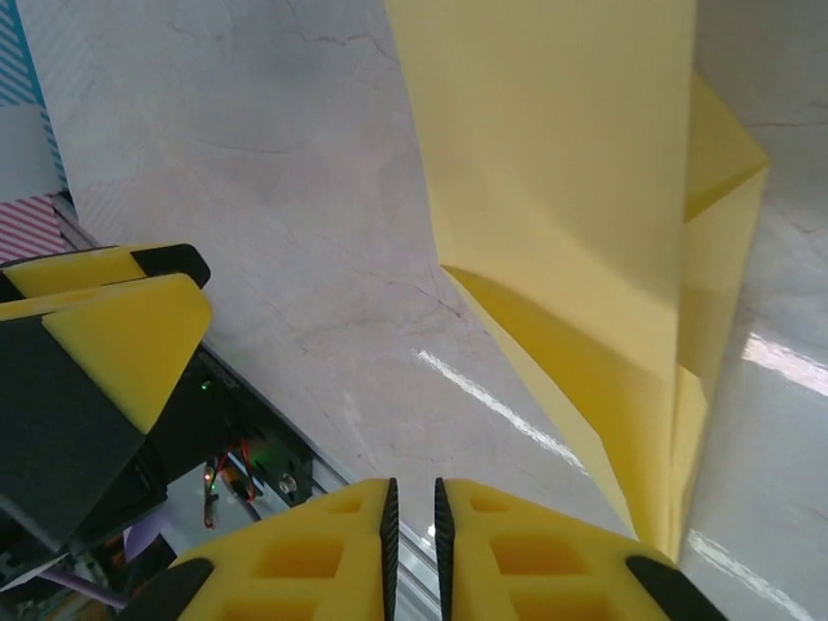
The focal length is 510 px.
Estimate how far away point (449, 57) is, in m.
0.155
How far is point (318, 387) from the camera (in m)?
0.291
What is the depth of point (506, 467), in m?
0.210
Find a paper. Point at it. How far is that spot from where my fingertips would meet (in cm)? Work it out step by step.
Where the fingertips would meet: pixel (416, 504), depth ~ 9.3 cm
Paper: pixel (550, 106), depth ~ 13.9 cm
Forward = object depth - fingertip depth = 13.9 - 9.3 = 4.6 cm
Right of the fingertips ~ 3.8 cm
Down from the fingertips ~ -9.2 cm
Total distance = sqrt(forward**2 + right**2 + down**2) = sqrt(4.6**2 + 3.8**2 + (-9.2)**2) = 11.0 cm
